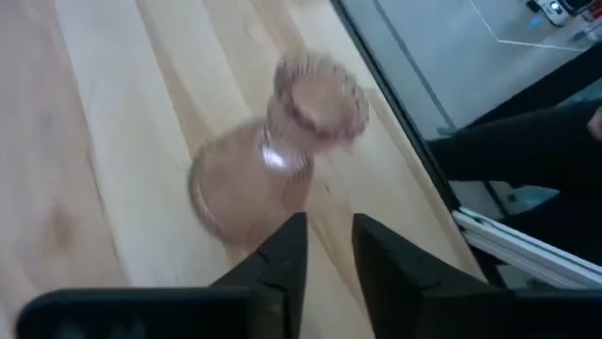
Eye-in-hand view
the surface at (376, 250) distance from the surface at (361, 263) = 0.015 m
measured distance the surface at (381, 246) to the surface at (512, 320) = 0.042 m
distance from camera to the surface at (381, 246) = 0.078 m
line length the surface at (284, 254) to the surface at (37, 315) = 0.046 m
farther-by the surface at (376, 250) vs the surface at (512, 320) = 0.044 m
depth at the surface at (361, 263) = 0.093 m
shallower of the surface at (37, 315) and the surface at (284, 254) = the surface at (37, 315)
